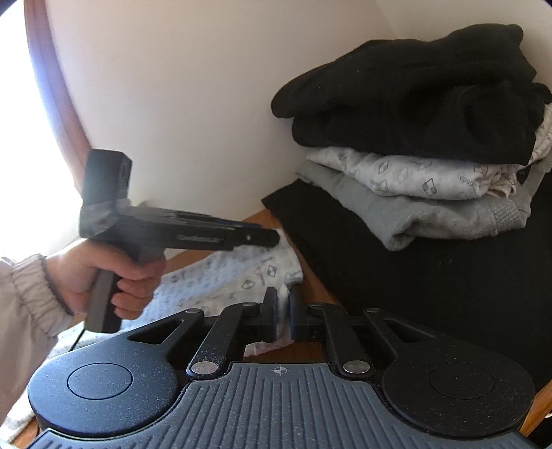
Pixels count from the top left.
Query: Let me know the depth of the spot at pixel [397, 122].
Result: roughly 13.5 centimeters
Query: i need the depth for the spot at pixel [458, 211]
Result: roughly 11.6 centimeters
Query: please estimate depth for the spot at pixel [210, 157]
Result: roughly 38.1 centimeters
